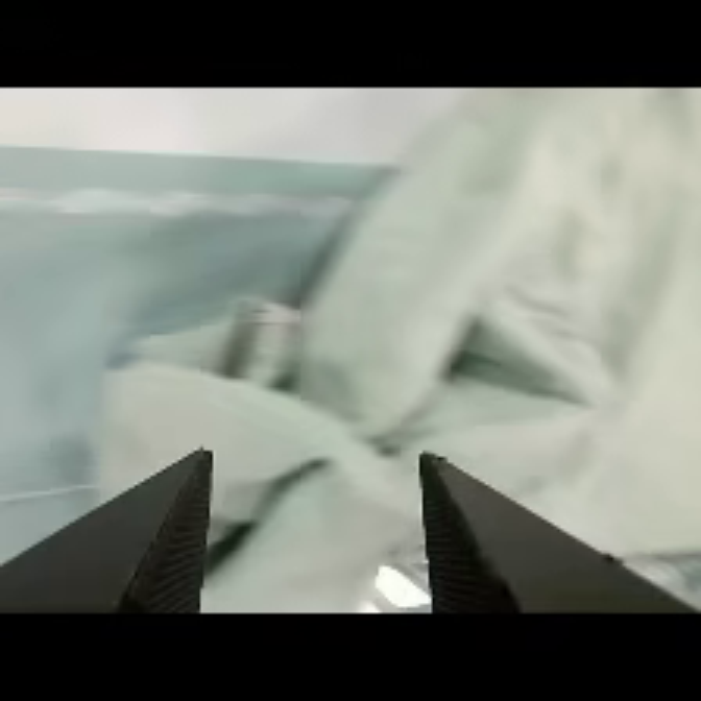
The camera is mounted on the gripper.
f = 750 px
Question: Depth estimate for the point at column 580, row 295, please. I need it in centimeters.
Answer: 43.1

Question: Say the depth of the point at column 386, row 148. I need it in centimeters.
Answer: 35.5

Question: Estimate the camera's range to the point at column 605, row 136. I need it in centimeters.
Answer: 42.5

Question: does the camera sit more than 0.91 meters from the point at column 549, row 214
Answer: No

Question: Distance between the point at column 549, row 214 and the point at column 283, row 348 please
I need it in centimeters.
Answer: 17.3

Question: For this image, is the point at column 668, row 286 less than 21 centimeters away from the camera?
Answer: No

